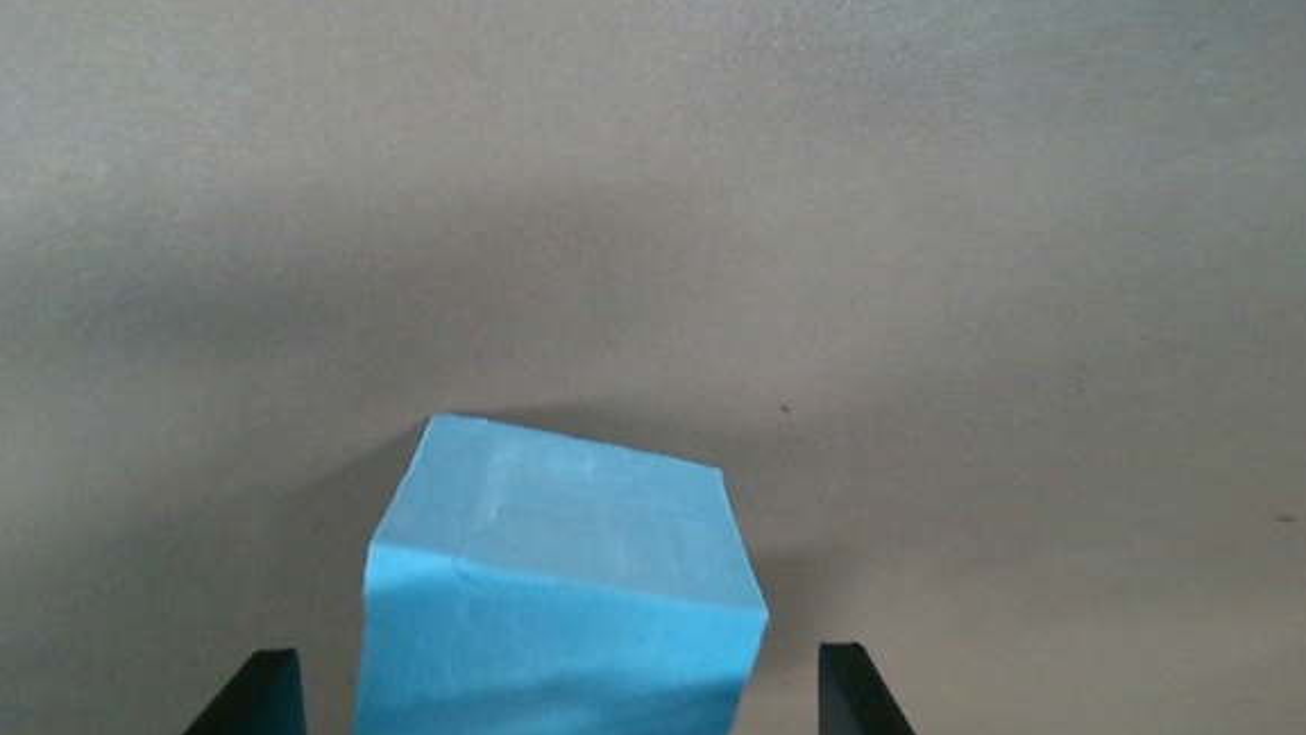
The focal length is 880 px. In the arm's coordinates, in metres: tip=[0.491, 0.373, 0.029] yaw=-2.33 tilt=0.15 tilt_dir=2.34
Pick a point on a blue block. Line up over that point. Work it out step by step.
Blue block: at (565, 611)
Spot straight below the gripper: (562, 663)
Offset right in the image: about 0.003 m
Offset up in the image: about 0.032 m
Image right, in the arm's axes = (cos(yaw), sin(yaw)) = (cos(-2.33), sin(-2.33)) = (-0.688, -0.725)
Image up, in the arm's axes = (-sin(yaw), cos(yaw)) = (0.725, -0.688)
Move = offset right * image right + offset up * image up = 0.003 * (-0.688, -0.725) + 0.032 * (0.725, -0.688) = (0.021, -0.024) m
Target = tip + move = (0.491, 0.373) + (0.021, -0.024) = (0.512, 0.349) m
Length of the move = sqrt(0.021^2 + (-0.024)^2) = 0.032 m
Lined up already (within 0.02 m)? 0.032 >= 0.02, so no
